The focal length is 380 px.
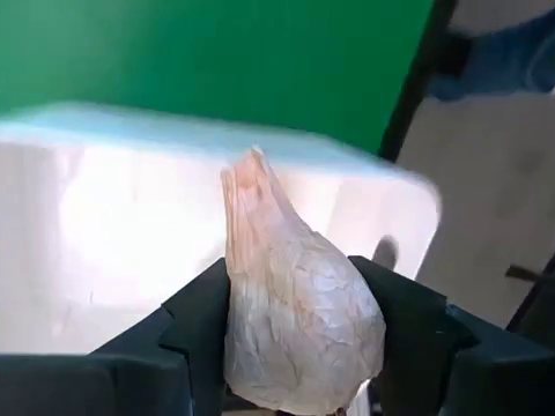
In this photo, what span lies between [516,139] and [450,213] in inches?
12.73

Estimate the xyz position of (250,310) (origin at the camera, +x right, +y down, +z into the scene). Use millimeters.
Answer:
(-6, 23, 82)

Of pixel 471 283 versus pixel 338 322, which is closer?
pixel 338 322

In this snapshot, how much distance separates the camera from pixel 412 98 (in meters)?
0.243

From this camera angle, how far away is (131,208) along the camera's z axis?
0.217m

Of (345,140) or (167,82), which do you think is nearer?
(167,82)

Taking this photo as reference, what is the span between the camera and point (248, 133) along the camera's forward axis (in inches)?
8.53

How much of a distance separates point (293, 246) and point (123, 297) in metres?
0.193

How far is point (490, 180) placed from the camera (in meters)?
1.367

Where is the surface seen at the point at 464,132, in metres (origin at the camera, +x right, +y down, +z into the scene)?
(0.601, -0.245, 1.249)

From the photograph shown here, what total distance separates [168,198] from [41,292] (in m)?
0.100

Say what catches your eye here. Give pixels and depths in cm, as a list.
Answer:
- flat white plastic tray [113, 173]: 20.5 cm
- whitish papery garlic bulb [297, 312]: 7.8 cm

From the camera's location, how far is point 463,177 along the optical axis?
1.324 metres

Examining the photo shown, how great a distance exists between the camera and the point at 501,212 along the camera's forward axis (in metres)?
1.447

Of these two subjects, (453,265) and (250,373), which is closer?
(250,373)

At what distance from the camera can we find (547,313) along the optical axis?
1.614 m

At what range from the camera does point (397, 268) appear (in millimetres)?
189

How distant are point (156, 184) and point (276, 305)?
0.513ft
